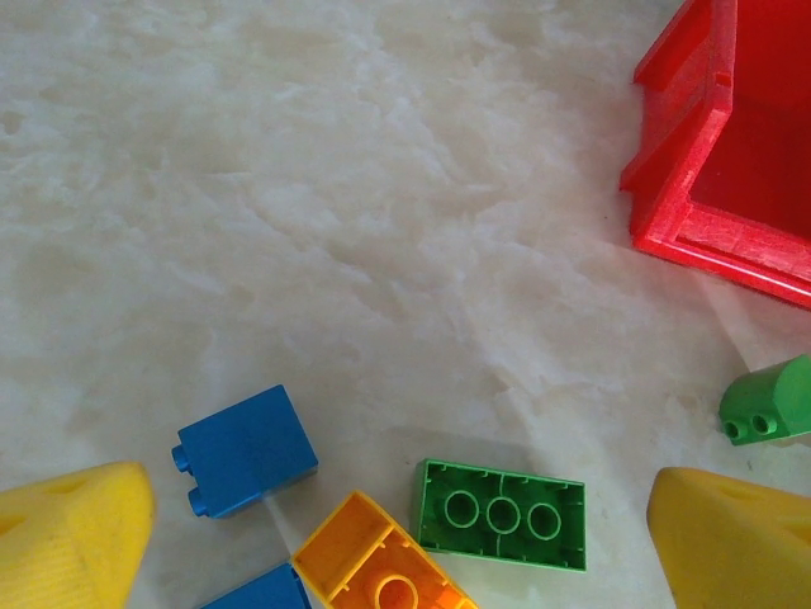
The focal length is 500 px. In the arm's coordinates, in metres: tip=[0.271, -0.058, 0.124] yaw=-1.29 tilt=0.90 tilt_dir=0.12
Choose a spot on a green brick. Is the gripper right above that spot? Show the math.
Green brick: at (483, 513)
Going straight down, the gripper lands at: (352, 512)
Offset right in the image ≈ 0.049 m
Offset up in the image ≈ 0.000 m
Image right, in the arm's axes = (cos(yaw), sin(yaw)) = (cos(-1.29), sin(-1.29)) = (0.277, -0.961)
Image up, in the arm's axes = (-sin(yaw), cos(yaw)) = (0.961, 0.277)
Move = offset right × image right + offset up × image up = 0.049 × (0.277, -0.961) + 0.000 × (0.961, 0.277) = (0.014, -0.047) m
Goal = tip + move = (0.271, -0.058) + (0.014, -0.047) = (0.285, -0.105) m
Length of the move = √(0.014² + (-0.047)²) = 0.049 m
Lined up (within 0.02 m)? 0.049 ≥ 0.02, so no
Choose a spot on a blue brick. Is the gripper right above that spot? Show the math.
Blue brick: at (246, 451)
Going straight down, the gripper lands at: (352, 512)
Offset right in the image ≈ -0.037 m
Offset up in the image ≈ 0.019 m
Image right, in the arm's axes = (cos(yaw), sin(yaw)) = (cos(-1.29), sin(-1.29)) = (0.277, -0.961)
Image up, in the arm's axes = (-sin(yaw), cos(yaw)) = (0.961, 0.277)
Move = offset right × image right + offset up × image up = -0.037 × (0.277, -0.961) + 0.019 × (0.961, 0.277) = (0.008, 0.041) m
Goal = tip + move = (0.271, -0.058) + (0.008, 0.041) = (0.279, -0.017) m
Length of the move = √(0.008² + 0.041²) = 0.042 m
Lined up (within 0.02 m)? 0.042 ≥ 0.02, so no
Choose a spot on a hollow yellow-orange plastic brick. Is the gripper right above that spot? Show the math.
Hollow yellow-orange plastic brick: at (361, 561)
Going straight down, the gripper lands at: (352, 512)
Offset right in the image ≈ 0.002 m
Offset up in the image ≈ -0.015 m
Image right, in the arm's axes = (cos(yaw), sin(yaw)) = (cos(-1.29), sin(-1.29)) = (0.277, -0.961)
Image up, in the arm's axes = (-sin(yaw), cos(yaw)) = (0.961, 0.277)
Move = offset right × image right + offset up × image up = 0.002 × (0.277, -0.961) + (-0.015) × (0.961, 0.277) = (-0.014, -0.006) m
Goal = tip + move = (0.271, -0.058) + (-0.014, -0.006) = (0.257, -0.064) m
Length of the move = √((-0.014)² + (-0.006)²) = 0.015 m
Lined up (within 0.02 m)? 0.015 < 0.02, so yes
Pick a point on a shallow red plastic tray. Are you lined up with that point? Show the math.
Shallow red plastic tray: at (716, 178)
Going straight down, the gripper lands at: (352, 512)
Offset right in the image ≈ 0.214 m
Offset up in the image ≈ 0.188 m
Image right, in the arm's axes = (cos(yaw), sin(yaw)) = (cos(-1.29), sin(-1.29)) = (0.277, -0.961)
Image up, in the arm's axes = (-sin(yaw), cos(yaw)) = (0.961, 0.277)
Move = offset right × image right + offset up × image up = 0.214 × (0.277, -0.961) + 0.188 × (0.961, 0.277) = (0.240, -0.154) m
Goal = tip + move = (0.271, -0.058) + (0.240, -0.154) = (0.511, -0.212) m
Length of the move = √(0.240² + (-0.154)²) = 0.285 m
Lined up (within 0.02 m)? 0.285 ≥ 0.02, so no
